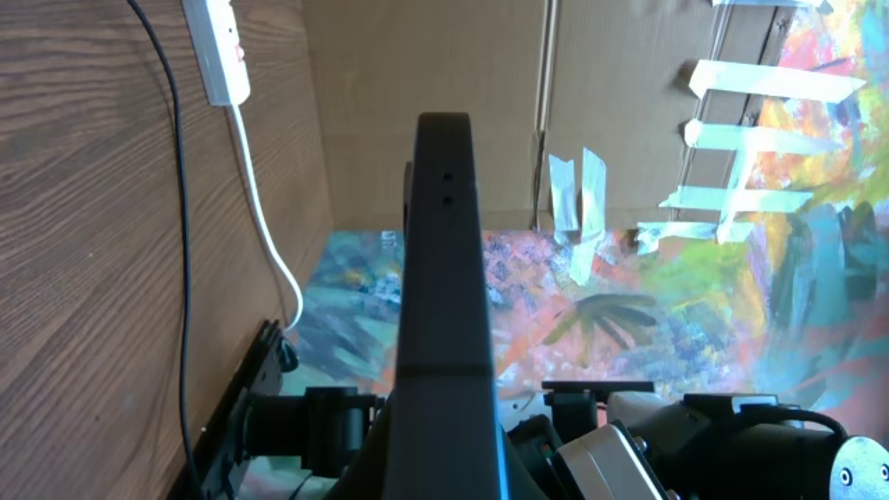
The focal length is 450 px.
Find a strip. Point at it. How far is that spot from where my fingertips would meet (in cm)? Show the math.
Where the fingertips would meet: at (441, 410), depth ≈ 9.5 cm
Strip: at (732, 77), depth ≈ 85.1 cm
Ahead = object depth - fingertip depth = 85.1 - 9.5 = 75.6 cm
Right of the fingertips ≈ 54.7 cm
Down from the fingertips ≈ -36.4 cm
Straight-line distance = sqrt(ahead^2 + right^2 + down^2) = sqrt(75.6^2 + 54.7^2 + (-36.4)^2) = 100.2 cm
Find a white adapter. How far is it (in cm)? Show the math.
Location: (214, 39)
Edge pixels: (195, 56), (239, 45)
Size in the image = sqrt((239 - 195)^2 + (56 - 45)^2) = 45 px
Physical size ≈ 4.7 cm
Distance = focal length * physical size / size in the image = 450 * 4.7 / 45 = 47.0 cm
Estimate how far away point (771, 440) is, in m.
0.20
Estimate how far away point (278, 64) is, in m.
0.67
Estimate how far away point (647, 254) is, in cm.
104.3
